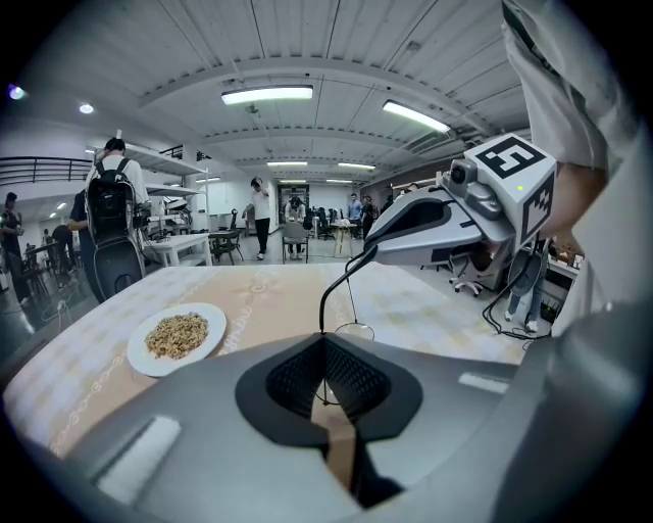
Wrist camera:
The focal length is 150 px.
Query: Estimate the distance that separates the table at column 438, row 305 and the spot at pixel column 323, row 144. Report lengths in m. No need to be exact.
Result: 4.65 metres
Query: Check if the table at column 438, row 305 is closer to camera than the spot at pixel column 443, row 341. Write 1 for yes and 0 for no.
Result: 0
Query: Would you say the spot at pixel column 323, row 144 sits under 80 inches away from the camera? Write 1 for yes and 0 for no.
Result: 0
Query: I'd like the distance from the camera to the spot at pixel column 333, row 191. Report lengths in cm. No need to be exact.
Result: 501 centimetres
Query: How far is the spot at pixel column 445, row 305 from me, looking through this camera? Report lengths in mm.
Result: 248 millimetres
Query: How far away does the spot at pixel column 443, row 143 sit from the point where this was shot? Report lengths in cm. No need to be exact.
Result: 233 centimetres
